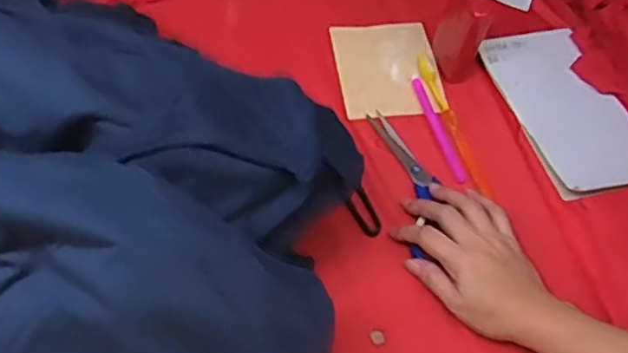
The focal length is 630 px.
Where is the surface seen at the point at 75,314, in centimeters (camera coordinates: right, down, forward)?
(-12.7, 7.3, 33.5)

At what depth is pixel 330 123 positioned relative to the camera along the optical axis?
49.2 cm

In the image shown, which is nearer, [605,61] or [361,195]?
[361,195]

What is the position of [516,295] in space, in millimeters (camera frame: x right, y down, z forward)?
(161, 94, 504)

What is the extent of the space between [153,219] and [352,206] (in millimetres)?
263

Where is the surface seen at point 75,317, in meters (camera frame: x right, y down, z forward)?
(-0.128, 0.075, 0.335)

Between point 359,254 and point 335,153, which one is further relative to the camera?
point 359,254

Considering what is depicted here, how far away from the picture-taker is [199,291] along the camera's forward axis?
34.4 cm

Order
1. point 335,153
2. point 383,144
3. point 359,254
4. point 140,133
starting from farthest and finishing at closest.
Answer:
1. point 383,144
2. point 359,254
3. point 335,153
4. point 140,133

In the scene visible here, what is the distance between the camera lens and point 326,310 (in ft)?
1.408

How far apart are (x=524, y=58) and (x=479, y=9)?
12.0cm

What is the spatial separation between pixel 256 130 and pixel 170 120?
0.199ft

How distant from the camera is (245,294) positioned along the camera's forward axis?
14.40 inches

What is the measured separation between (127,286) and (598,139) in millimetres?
507

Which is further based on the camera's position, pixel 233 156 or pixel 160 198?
pixel 233 156

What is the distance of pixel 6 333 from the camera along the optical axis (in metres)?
0.342

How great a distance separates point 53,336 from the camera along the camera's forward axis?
0.338 metres

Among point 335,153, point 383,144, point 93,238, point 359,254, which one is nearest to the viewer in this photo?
point 93,238

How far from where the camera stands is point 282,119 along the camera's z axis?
44.6 centimetres

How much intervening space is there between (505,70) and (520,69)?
0.056 feet

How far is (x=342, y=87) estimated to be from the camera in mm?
659

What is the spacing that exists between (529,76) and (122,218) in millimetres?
487

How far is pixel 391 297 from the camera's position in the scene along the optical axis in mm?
542
